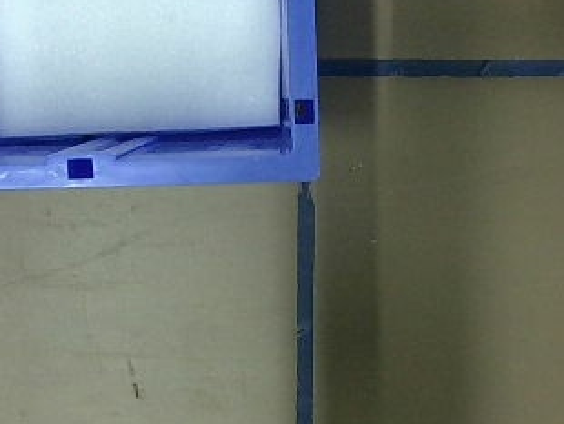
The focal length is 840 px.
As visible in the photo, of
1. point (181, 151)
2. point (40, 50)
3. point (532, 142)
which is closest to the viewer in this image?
point (181, 151)

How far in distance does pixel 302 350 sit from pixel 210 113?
15.5cm

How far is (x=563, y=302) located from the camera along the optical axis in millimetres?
505

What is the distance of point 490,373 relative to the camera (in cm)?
51.1

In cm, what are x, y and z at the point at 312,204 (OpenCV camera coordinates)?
(1.8, -0.4, 49.6)

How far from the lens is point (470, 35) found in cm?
48.3

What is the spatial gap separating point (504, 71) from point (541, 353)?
17.2 centimetres

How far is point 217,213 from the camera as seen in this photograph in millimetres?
497

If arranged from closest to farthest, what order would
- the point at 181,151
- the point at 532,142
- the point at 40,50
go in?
the point at 181,151, the point at 40,50, the point at 532,142

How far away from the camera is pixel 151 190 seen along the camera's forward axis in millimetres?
495

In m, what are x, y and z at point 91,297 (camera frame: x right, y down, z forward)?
(-0.113, 0.051, 0.504)

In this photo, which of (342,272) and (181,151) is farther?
(342,272)

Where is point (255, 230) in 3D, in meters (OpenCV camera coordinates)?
(-0.016, 0.011, 0.498)

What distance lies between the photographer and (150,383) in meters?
0.51

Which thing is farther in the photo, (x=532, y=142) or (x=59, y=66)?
(x=532, y=142)

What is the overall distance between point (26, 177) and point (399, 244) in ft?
0.76

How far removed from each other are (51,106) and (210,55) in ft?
0.29

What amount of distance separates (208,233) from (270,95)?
9.5 centimetres

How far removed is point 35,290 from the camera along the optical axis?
50.3 centimetres

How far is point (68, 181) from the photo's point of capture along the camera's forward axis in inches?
13.92

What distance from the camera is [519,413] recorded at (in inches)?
20.25

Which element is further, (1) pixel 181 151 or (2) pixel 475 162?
(2) pixel 475 162

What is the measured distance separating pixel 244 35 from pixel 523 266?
21.4 centimetres
